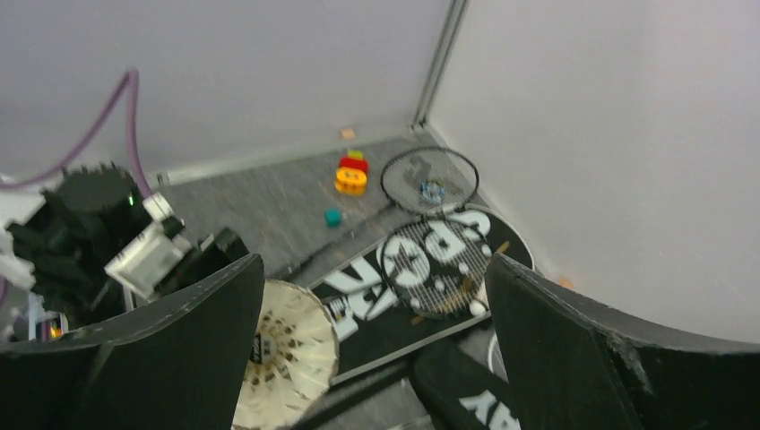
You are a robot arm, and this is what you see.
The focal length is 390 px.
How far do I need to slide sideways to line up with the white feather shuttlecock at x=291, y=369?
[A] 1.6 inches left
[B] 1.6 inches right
A
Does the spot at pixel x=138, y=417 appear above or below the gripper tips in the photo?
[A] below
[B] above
A
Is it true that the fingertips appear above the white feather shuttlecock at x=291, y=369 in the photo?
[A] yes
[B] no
A
